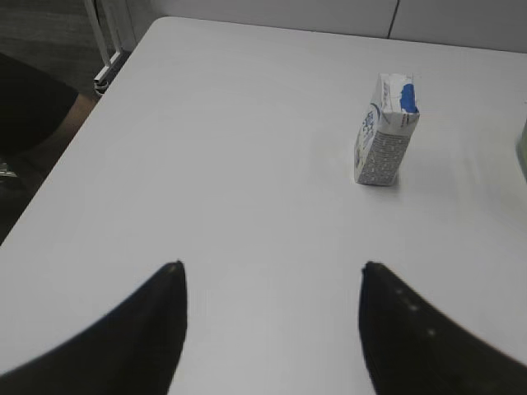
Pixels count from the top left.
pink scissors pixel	no pink scissors in view
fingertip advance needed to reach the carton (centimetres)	28.2
